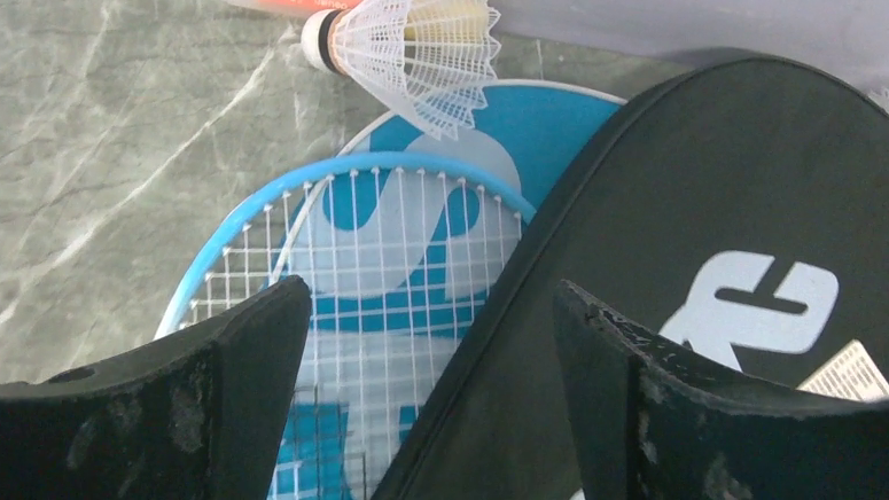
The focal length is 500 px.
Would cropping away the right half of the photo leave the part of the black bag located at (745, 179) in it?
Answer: No
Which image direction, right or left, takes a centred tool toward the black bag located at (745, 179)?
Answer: Right
